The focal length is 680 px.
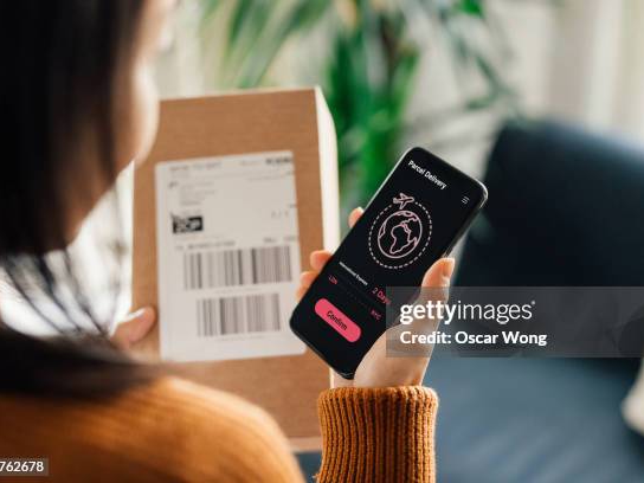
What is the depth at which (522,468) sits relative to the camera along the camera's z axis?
1015 mm

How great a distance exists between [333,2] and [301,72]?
0.80 feet

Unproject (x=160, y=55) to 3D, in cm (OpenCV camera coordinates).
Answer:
(-35, -40, 147)

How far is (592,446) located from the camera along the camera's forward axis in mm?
1021

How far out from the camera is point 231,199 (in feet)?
2.26

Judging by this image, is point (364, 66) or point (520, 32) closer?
point (364, 66)

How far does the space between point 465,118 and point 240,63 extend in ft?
2.43

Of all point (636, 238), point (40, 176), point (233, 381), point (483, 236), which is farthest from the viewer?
point (483, 236)

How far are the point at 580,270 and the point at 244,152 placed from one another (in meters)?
0.71

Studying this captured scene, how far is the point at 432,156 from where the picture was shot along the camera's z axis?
66 centimetres

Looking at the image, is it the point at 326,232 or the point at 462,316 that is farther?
the point at 462,316

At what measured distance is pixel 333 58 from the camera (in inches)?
48.6

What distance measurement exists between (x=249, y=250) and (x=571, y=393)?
69 cm

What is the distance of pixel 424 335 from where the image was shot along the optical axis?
61 centimetres

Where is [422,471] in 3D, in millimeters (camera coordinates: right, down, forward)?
(80, 184, 543)

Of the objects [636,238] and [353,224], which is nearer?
[353,224]

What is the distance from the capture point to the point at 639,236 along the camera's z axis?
1078mm

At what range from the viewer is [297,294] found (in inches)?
26.5

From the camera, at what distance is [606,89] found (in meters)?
1.44

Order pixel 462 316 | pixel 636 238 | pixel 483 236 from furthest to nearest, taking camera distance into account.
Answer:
pixel 483 236, pixel 636 238, pixel 462 316

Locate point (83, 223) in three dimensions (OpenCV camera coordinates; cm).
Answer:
(-15, -1, 43)

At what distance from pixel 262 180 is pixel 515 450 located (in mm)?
627

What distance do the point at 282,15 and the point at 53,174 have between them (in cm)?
99
